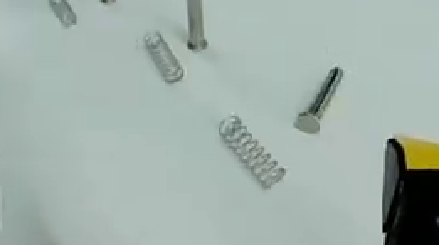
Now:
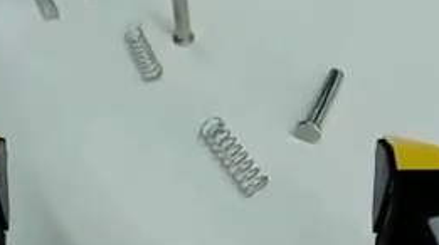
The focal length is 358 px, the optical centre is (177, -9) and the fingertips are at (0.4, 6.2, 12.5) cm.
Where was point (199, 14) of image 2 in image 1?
[211, 21]
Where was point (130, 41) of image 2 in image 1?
[150, 46]
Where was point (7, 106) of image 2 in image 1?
[26, 109]
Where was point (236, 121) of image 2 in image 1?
[249, 119]
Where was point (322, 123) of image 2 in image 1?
[322, 115]
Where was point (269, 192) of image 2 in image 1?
[284, 183]
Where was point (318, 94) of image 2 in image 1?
[319, 90]
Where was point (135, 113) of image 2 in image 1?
[155, 114]
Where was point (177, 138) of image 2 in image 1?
[196, 136]
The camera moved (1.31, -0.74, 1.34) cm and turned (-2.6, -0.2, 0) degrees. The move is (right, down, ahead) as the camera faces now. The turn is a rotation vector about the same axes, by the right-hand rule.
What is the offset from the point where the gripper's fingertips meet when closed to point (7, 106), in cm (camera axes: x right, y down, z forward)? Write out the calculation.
In image 1: (26, 109)
Lens distortion: too large to triangulate
Depth ≈ 23.2 cm
Right of the camera ≈ -12.5 cm
Down from the camera ≈ 8.5 cm
Offset = (right, down, depth) - fingertips = (-12.5, 8.5, 23.2) - (0.4, 6.2, 12.5) = (-12.9, 2.3, 10.7) cm
Would closing now pinch that exact spot? no
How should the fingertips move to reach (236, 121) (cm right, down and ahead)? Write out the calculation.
In image 1: (249, 119)
Lens distortion: large, but it mostly cancels out here
Corrected for the turn = (249, 119) rotated by (2.6, 0.2, 0) degrees = (249, 101)
Parallax in y = 101 - 121 = -20 px
Pixels from centre = 101 - (-9) = 110 px
Depth = (focal length × move down - pixels from centre × move ahead) / parallax = (358 × (-0.74) - 110 × 1.34) / (-20) = (-264.92 - 147.4) / (-20) = -412.32 / (-20) = 20.6 cm
Right of the camera ≈ 3.6 cm
Down from the camera ≈ 8.0 cm
Offset = (right, down, depth) - fingertips = (3.6, 8.0, 20.6) - (0.4, 6.2, 12.5) = (3.2, 1.8, 8.1) cm
Would closing now pinch that exact spot? no
